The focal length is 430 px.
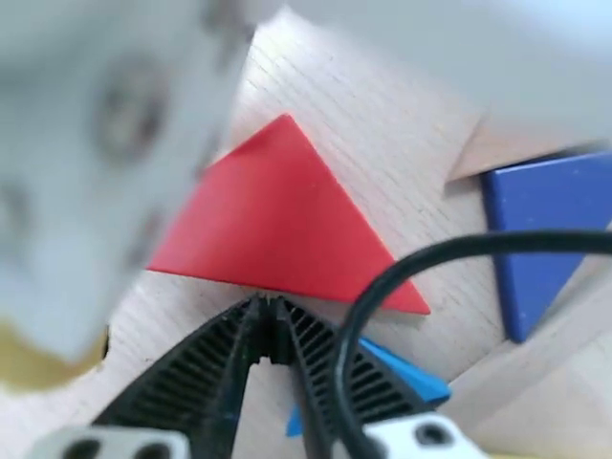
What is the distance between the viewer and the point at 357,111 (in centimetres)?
12.3

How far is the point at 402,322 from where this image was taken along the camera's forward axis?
0.130 meters

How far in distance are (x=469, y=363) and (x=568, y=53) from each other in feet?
0.301

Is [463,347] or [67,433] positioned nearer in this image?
[67,433]

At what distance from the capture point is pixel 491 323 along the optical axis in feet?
0.421

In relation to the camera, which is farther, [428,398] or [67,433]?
[428,398]

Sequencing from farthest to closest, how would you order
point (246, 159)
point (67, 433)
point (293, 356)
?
point (246, 159) → point (293, 356) → point (67, 433)

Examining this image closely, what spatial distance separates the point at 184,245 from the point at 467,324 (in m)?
0.087

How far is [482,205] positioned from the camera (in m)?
0.125

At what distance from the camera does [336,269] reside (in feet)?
0.424

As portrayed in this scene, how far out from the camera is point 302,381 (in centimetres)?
9.5

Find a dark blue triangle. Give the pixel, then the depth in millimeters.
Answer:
(547, 199), 119 millimeters

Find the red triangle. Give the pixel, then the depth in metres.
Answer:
[278,211], 0.128 metres

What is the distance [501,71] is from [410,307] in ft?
0.232

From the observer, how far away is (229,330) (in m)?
0.107

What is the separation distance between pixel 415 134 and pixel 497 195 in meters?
0.028

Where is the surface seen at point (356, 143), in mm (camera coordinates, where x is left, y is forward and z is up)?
(-16, 125, 23)

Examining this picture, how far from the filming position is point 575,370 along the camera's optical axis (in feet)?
0.418

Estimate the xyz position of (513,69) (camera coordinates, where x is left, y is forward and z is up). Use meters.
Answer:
(-0.059, 0.120, 0.042)
